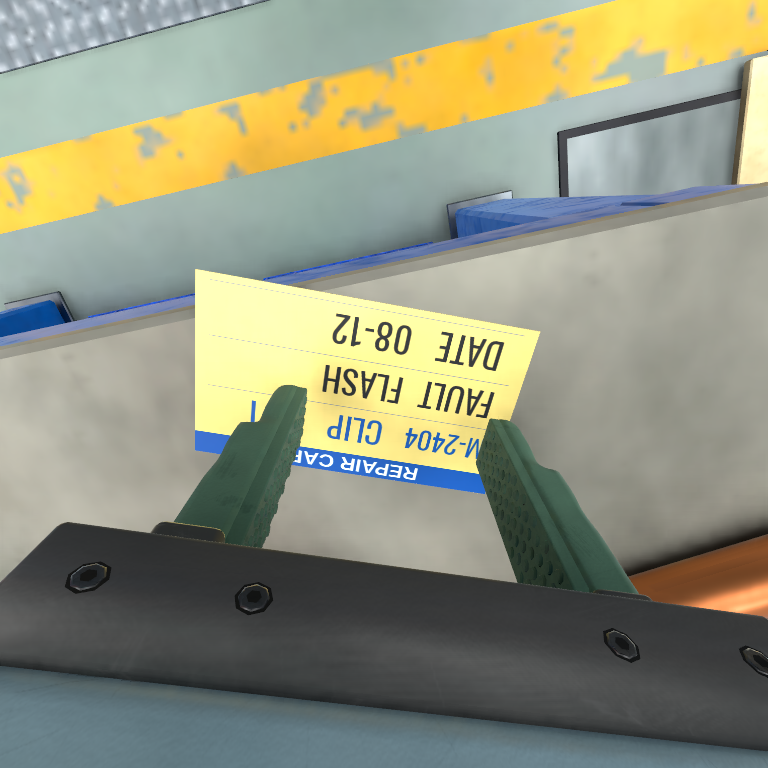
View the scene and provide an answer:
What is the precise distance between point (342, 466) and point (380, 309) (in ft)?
0.231

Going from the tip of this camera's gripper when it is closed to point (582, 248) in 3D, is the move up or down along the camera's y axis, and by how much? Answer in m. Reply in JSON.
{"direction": "up", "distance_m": 0.062}

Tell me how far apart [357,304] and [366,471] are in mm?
73

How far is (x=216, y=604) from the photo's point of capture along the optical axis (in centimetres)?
5.3

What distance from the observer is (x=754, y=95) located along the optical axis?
1.878ft

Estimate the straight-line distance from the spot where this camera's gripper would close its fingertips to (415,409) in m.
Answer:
0.020

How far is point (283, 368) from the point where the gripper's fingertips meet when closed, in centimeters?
4.9

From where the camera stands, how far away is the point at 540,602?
62 millimetres

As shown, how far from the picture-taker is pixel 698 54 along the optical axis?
570 millimetres

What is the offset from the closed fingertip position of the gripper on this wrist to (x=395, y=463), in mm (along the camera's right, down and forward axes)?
(1, 19, 28)

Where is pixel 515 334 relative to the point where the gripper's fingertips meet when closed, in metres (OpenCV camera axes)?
(0.045, -0.034, 0.005)

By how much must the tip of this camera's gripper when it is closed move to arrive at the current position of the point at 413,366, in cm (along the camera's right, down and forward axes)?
(0.8, -2.2, 1.0)

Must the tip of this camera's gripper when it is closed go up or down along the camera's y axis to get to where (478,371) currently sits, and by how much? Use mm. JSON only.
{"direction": "up", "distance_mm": 20}

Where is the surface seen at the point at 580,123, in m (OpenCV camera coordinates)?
(0.283, -0.375, 0.602)

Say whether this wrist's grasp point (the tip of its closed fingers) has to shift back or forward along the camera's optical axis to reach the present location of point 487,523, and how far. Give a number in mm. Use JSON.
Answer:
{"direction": "forward", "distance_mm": 42}

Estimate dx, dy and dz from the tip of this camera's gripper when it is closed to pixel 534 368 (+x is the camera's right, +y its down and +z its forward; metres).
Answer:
(0.055, -0.022, 0.011)

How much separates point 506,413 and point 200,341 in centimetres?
12.3

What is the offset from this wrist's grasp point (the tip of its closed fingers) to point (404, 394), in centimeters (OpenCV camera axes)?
(0.4, -1.1, 1.5)

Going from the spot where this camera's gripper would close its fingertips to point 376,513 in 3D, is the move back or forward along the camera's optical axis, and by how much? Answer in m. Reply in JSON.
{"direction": "forward", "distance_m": 0.039}

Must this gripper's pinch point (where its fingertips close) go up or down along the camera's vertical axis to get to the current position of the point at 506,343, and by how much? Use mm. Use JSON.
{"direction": "up", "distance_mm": 31}
